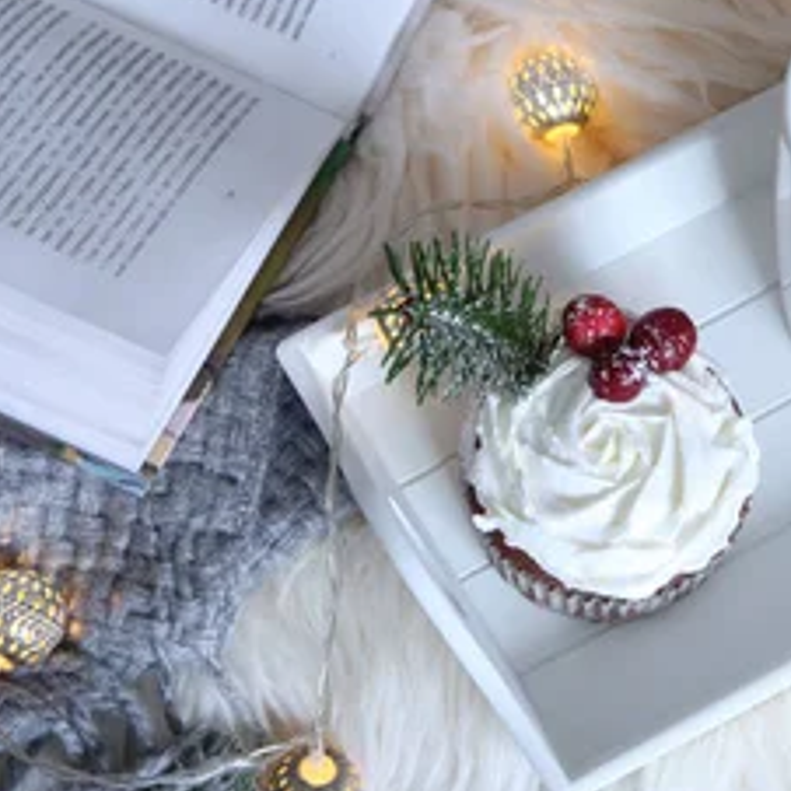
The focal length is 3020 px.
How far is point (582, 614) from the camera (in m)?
0.758
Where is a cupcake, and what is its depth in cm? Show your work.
Location: (579, 435)
Edge pixels: (393, 257), (705, 575)
Apparent size = sqrt((705 - 393)**2 + (575 - 257)**2) = 445 px
Real size ~ 10.9 cm
Distance from the camera = focal length * real size / apparent size = 3020 * 10.9 / 445 = 74.0 cm
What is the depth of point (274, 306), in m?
0.841
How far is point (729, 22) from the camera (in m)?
0.841
